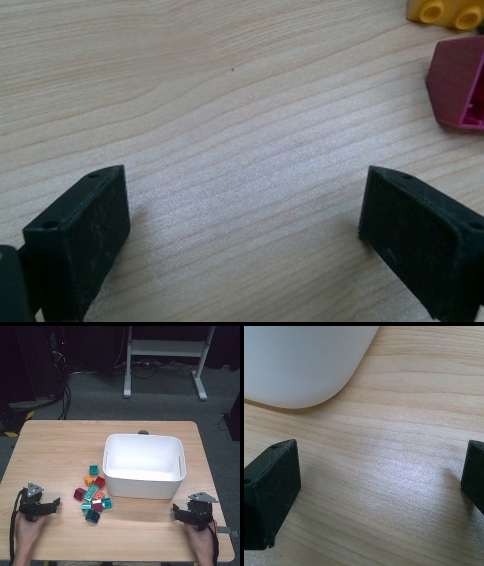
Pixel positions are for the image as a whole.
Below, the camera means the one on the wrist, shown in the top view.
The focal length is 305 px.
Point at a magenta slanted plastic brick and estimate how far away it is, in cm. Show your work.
Pixel: (475, 84)
Edge pixels: (468, 38), (468, 129)
Size in the image = 129 - 38 = 91 px
Physical size ≈ 3.3 cm
Distance from the camera = focal length × physical size / size in the image = 305 × 3.3 / 91 = 11.1 cm
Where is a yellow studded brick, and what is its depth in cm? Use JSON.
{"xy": [451, 11], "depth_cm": 14.4}
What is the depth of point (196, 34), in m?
0.15
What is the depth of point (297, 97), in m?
0.13
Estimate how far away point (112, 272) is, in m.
0.10
